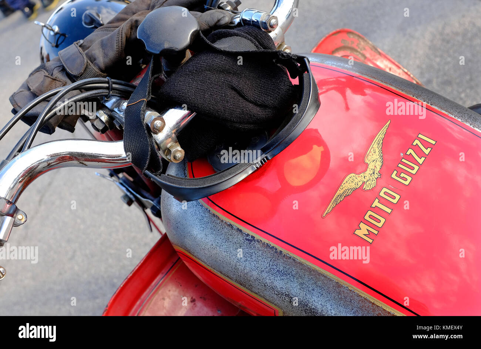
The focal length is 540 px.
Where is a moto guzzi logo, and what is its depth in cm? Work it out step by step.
Position in the image: (371, 178)
Endpoints: (354, 233), (419, 133)
Span in pixels = √((419 - 354)² + (233 - 133)²) = 119 px
Real span ≈ 13.3 cm
Distance from the camera = focal length × real span / span in pixels = 540 × 13.3 / 119 = 60.4 cm
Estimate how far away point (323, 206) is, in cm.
58.9
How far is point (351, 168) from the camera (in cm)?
60.3
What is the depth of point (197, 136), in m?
0.604
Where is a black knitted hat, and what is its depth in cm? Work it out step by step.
Position in the image: (230, 90)
Endpoints: (179, 136), (283, 52)
Span in pixels = √((283 - 179)² + (136 - 52)²) = 134 px
Real span ≈ 14.5 cm
Distance from the camera = focal length × real span / span in pixels = 540 × 14.5 / 134 = 58.4 cm
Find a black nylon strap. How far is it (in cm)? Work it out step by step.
Position in the image: (139, 128)
Endpoints: (141, 169), (152, 56)
Span in pixels = √((152 - 141)² + (169 - 56)²) = 114 px
Real span ≈ 11.5 cm
Distance from the camera = focal length × real span / span in pixels = 540 × 11.5 / 114 = 54.5 cm
